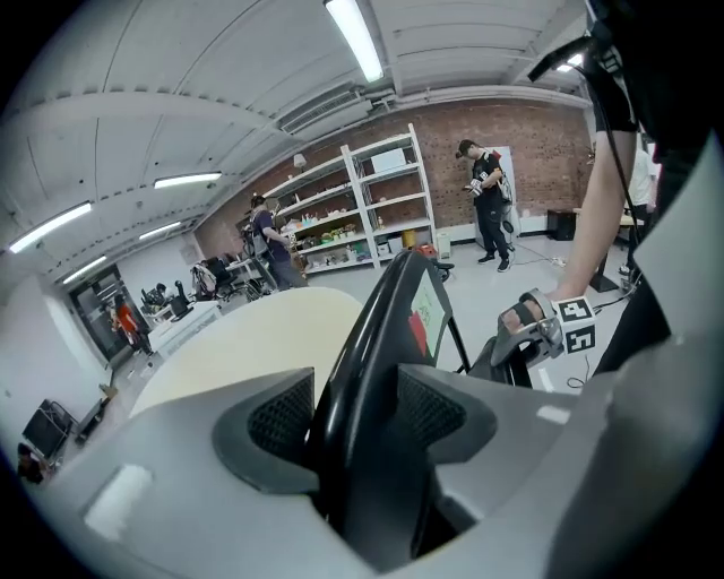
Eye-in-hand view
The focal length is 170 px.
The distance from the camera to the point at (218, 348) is 0.52 m.
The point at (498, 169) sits 1.31 m from the camera.
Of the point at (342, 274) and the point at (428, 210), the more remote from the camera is the point at (342, 274).
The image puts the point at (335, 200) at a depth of 3.18 m.
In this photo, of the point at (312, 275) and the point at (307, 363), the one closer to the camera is the point at (307, 363).
